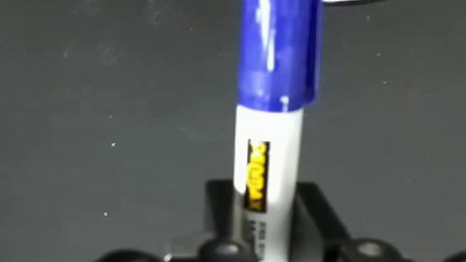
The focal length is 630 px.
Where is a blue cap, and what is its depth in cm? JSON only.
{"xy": [281, 19], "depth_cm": 14.2}
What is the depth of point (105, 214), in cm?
42.6
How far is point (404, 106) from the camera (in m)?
0.326
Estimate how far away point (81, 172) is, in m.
0.395
